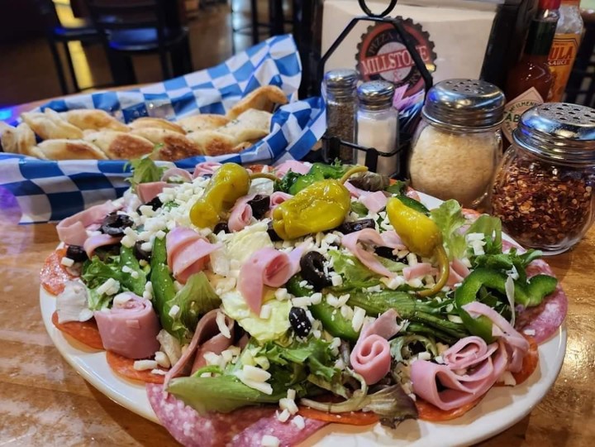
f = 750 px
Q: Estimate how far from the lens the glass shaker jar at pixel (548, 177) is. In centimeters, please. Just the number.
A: 56.2
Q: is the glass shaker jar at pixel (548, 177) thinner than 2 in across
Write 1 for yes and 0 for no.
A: 0
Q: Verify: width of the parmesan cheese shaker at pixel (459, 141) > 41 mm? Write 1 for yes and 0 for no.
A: 1
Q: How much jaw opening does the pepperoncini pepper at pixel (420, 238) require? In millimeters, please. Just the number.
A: 24
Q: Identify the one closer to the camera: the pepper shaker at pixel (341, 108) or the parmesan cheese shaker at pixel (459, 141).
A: parmesan cheese shaker
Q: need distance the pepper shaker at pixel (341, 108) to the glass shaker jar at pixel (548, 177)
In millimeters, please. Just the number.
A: 217
